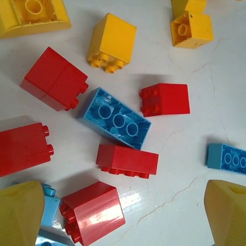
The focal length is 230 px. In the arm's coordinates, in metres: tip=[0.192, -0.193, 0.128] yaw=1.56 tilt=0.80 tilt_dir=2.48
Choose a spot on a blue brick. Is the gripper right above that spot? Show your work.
Blue brick: pixel (117, 117)
Spot straight below the gripper: (52, 169)
Offset right in the image ≈ 0.054 m
Offset up in the image ≈ 0.045 m
Image right, in the arm's axes = (cos(yaw), sin(yaw)) = (cos(1.56), sin(1.56)) = (0.011, 1.000)
Image up, in the arm's axes = (-sin(yaw), cos(yaw)) = (-1.000, 0.011)
Move = offset right × image right + offset up × image up = 0.054 × (0.011, 1.000) + 0.045 × (-1.000, 0.011) = (-0.044, 0.054) m
Goal = tip + move = (0.192, -0.193) + (-0.044, 0.054) = (0.148, -0.139) m
Length of the move = √((-0.044)² + 0.054²) = 0.070 m
Lined up (within 0.02 m)? 0.070 ≥ 0.02, so no
